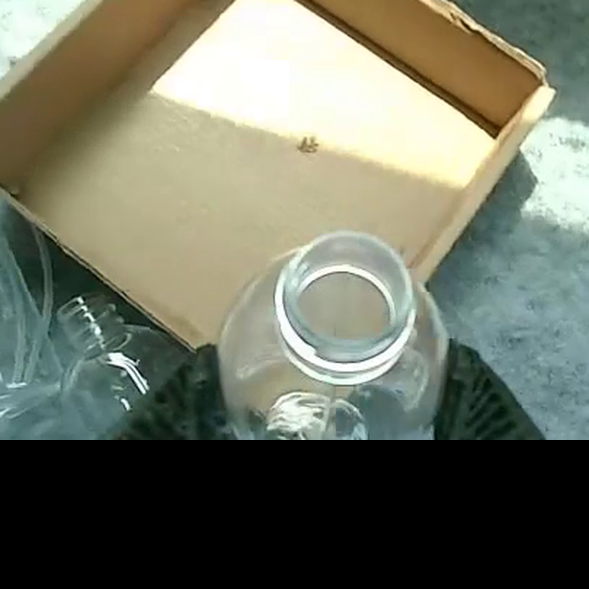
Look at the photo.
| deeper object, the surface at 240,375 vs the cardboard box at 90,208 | The cardboard box at 90,208. |
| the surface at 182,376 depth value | 0.116 m. |
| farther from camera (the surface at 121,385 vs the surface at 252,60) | The surface at 252,60. |
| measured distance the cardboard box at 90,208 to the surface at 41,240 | 0.022 m. |
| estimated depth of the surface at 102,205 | 0.266 m. |
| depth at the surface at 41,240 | 0.263 m. |
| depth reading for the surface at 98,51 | 0.267 m. |
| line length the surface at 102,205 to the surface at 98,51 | 0.060 m. |
